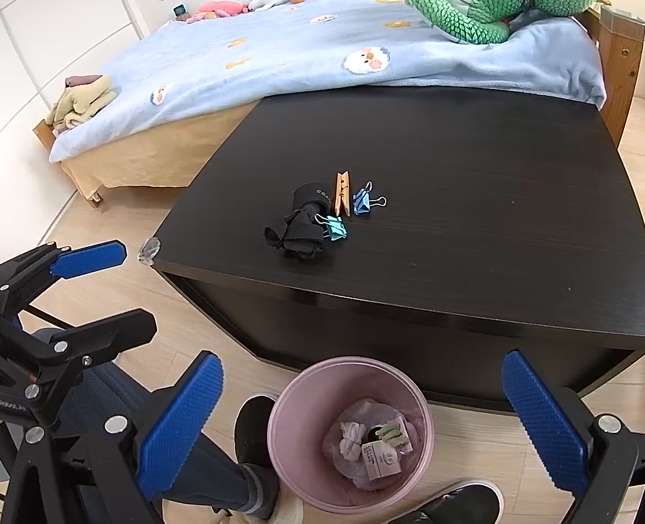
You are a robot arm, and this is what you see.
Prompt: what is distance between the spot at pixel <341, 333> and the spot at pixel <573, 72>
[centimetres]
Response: 51.7 cm

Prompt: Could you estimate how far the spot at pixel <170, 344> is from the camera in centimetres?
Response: 79.9 cm

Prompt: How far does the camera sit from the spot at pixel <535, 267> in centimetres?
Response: 24.6 cm

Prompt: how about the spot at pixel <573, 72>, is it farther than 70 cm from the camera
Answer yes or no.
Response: no

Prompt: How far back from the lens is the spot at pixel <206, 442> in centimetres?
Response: 37.6 cm

